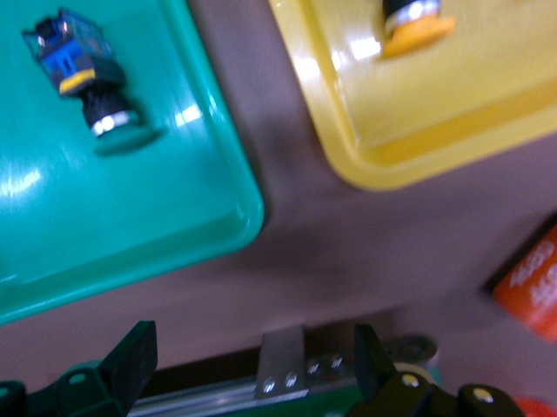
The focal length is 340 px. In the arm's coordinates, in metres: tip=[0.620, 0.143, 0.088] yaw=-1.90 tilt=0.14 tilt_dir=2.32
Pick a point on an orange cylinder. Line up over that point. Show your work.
Orange cylinder: pixel (526, 293)
Where the gripper would land: (273, 259)
Error right in the image ≈ 0.171 m
Error up in the image ≈ -0.011 m
Image right, in the arm's axes = (cos(yaw), sin(yaw)) = (cos(-1.90), sin(-1.90)) = (-0.323, -0.946)
Image up, in the arm's axes = (-sin(yaw), cos(yaw)) = (0.946, -0.323)
Move = error right · image right + error up · image up = 0.171 · (-0.323, -0.946) + (-0.011) · (0.946, -0.323) = (-0.066, -0.158) m
New position = tip + move = (0.620, 0.143) + (-0.066, -0.158) = (0.554, -0.015) m
Distance to move = √((-0.066)² + (-0.158)²) = 0.171 m
Lined up already (within 0.02 m)? 0.171 ≥ 0.02, so no
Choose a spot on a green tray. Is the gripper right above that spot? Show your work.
Green tray: pixel (96, 221)
Where the gripper would land: (273, 259)
Error right in the image ≈ -0.134 m
Error up in the image ≈ 0.029 m
Image right, in the arm's axes = (cos(yaw), sin(yaw)) = (cos(-1.90), sin(-1.90)) = (-0.323, -0.946)
Image up, in the arm's axes = (-sin(yaw), cos(yaw)) = (0.946, -0.323)
Move = error right · image right + error up · image up = -0.134 · (-0.323, -0.946) + 0.029 · (0.946, -0.323) = (0.071, 0.117) m
New position = tip + move = (0.620, 0.143) + (0.071, 0.117) = (0.691, 0.260) m
Distance to move = √(0.071² + 0.117²) = 0.137 m
Lined up (within 0.02 m)? 0.137 ≥ 0.02, so no
